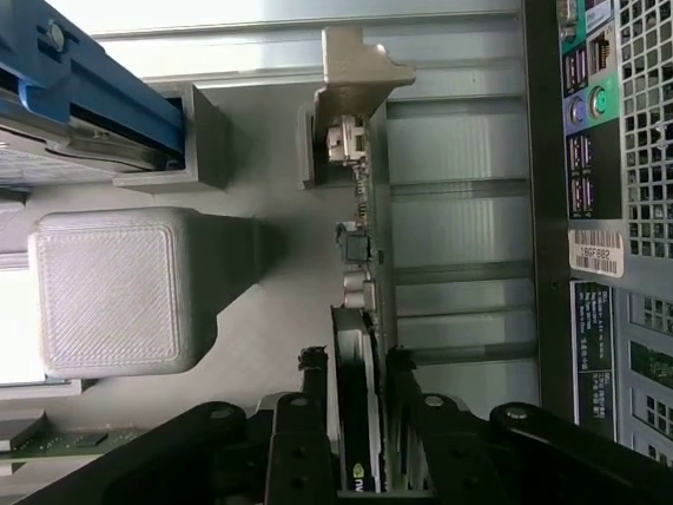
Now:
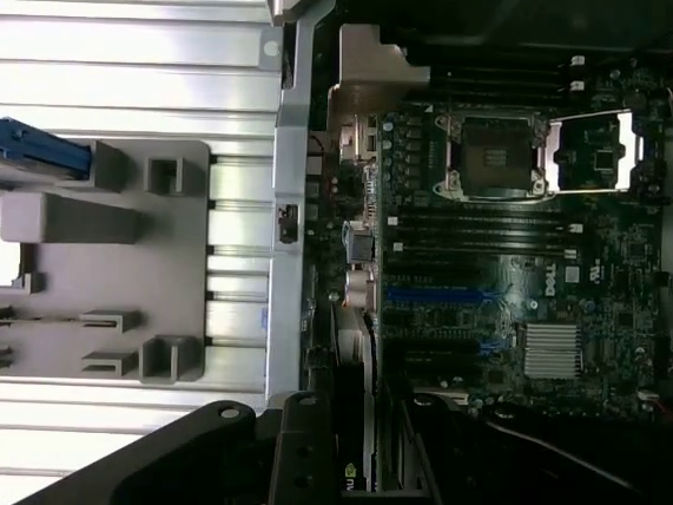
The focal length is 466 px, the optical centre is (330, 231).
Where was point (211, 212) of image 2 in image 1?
[394, 210]
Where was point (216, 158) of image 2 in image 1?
[396, 110]
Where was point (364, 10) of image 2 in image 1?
out of view
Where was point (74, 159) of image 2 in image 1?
[160, 126]
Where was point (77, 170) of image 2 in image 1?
[163, 149]
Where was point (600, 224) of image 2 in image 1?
out of view
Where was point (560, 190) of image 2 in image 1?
out of view
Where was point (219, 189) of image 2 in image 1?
[405, 164]
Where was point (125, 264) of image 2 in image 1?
[249, 320]
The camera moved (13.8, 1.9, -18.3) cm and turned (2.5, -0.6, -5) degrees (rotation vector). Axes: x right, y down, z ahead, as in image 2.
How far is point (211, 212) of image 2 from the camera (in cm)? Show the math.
In image 1: (394, 210)
Lens distortion: small
Without the rotation = (394, 210) rotated by (-2.5, 0.6, 5) degrees = (400, 236)
Shift in x = 400 - 211 = 189 px
Pixels from centre = 400 - 330 = 70 px
Depth = (focal length · move right - pixels from centre · move ahead) / shift = (466 · 13.8 - 70 · (-18.3)) / 189 = (6430.8 - (-1281)) / 189 = 7711.8 / 189 = 40.8 cm
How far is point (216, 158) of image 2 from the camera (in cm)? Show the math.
In image 1: (396, 110)
Lens distortion: small
Without the rotation = (396, 110) rotated by (-2.5, 0.6, 5) degrees = (410, 138)
Shift in x = 410 - 216 = 194 px
Pixels from centre = 410 - 330 = 80 px
Depth = (focal length · move right - pixels from centre · move ahead) / shift = (466 · 13.8 - 80 · (-18.3)) / 194 = (6430.8 - (-1464)) / 194 = 7894.8 / 194 = 40.7 cm
